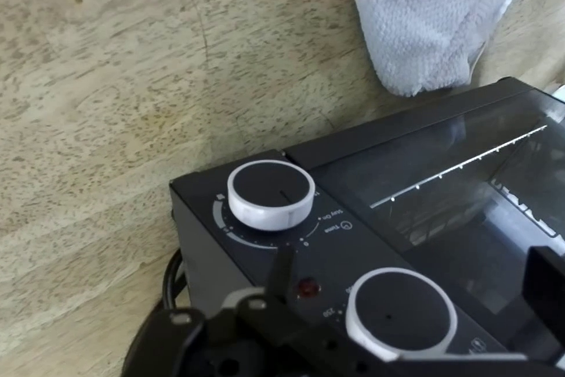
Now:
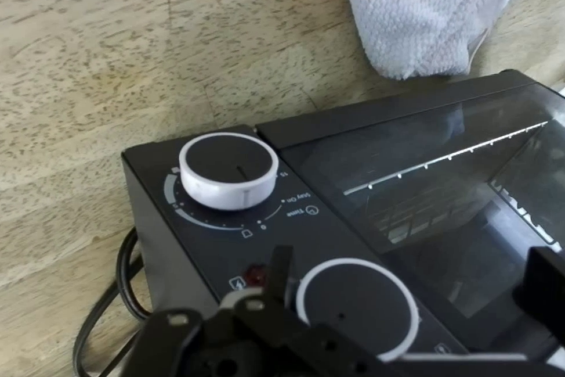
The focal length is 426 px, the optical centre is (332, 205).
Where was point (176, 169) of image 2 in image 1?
[221, 196]
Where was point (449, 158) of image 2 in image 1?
[460, 167]
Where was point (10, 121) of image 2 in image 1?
[72, 164]
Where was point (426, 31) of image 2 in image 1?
[431, 51]
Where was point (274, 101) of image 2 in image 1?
[297, 125]
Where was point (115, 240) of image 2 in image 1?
[159, 264]
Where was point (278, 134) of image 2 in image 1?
[306, 157]
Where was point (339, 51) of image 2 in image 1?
[352, 75]
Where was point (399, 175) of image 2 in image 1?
[417, 186]
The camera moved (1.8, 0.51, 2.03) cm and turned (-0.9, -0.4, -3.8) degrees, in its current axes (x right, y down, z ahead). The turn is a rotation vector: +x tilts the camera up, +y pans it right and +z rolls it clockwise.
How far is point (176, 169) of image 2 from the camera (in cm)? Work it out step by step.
Same point in image 1: (221, 196)
Lens distortion: small
Corrected for the turn = (221, 196) rotated by (0.9, 0.4, 3.8) degrees = (225, 182)
Shift in x = 225 - 176 = 49 px
Pixels from centre = 225 - 332 = -107 px
Depth = (focal length * move right - pixels from centre * move ahead) / shift = (426 * 1.8 - (-107) * 2.03) / 49 = (766.8 - (-217.21)) / 49 = 984.01 / 49 = 20.1 cm
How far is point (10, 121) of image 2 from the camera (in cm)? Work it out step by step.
Same point in image 1: (72, 164)
Lens distortion: small
Corrected for the turn = (72, 164) rotated by (0.9, 0.4, 3.8) degrees = (79, 140)
Shift in x = 79 - 10 = 69 px
Pixels from centre = 79 - 332 = -253 px
Depth = (focal length * move right - pixels from centre * move ahead) / shift = (426 * 1.8 - (-253) * 2.03) / 69 = (766.8 - (-513.59)) / 69 = 1280.39 / 69 = 18.6 cm
